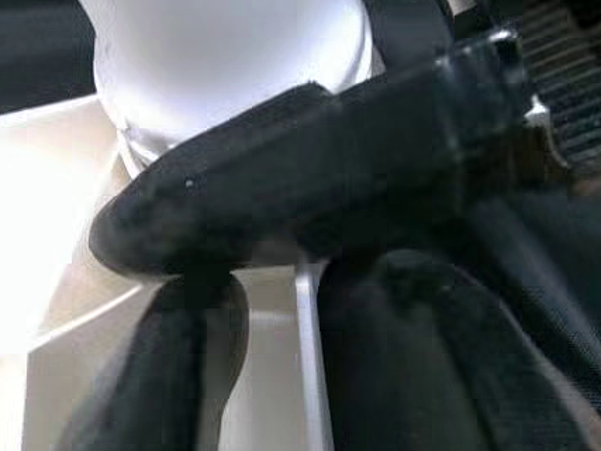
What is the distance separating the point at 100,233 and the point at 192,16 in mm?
40

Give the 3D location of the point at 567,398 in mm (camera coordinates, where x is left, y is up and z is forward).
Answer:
(-29, -19, 63)

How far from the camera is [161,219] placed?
81 mm

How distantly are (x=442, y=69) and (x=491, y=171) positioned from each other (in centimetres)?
1.4

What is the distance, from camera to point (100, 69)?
0.10m

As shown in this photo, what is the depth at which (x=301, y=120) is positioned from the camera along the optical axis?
7.3cm

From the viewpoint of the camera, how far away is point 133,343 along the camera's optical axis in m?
0.07

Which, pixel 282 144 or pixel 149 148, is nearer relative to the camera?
pixel 282 144

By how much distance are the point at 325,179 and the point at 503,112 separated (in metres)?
0.02

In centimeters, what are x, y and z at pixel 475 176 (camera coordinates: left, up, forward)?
(-2.1, 0.6, 7.1)

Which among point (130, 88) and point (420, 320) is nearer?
point (420, 320)

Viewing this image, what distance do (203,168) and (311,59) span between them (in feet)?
0.09

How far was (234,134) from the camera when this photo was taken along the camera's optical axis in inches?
3.12

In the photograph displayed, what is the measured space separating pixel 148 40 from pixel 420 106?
45 millimetres

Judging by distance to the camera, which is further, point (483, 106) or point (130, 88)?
point (130, 88)

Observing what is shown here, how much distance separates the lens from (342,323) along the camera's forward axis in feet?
0.27

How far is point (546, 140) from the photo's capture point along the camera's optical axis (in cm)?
7.4

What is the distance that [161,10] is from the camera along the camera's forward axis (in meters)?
0.08

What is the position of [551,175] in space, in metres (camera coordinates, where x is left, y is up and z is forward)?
(-0.033, 0.007, 0.077)

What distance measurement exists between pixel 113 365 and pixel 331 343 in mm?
31

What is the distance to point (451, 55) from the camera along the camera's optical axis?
0.07m
